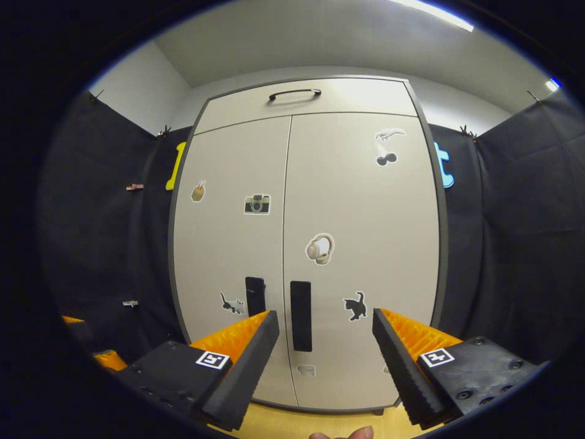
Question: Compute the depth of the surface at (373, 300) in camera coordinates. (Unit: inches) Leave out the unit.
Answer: 10.7

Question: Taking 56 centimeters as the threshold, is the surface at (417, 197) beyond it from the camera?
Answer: no

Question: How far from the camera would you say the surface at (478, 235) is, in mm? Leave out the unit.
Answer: 638

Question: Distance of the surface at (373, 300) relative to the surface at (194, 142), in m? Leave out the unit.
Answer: 0.561

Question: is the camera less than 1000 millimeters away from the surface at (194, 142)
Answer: yes

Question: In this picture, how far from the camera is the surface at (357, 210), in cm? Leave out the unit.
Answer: 30.1

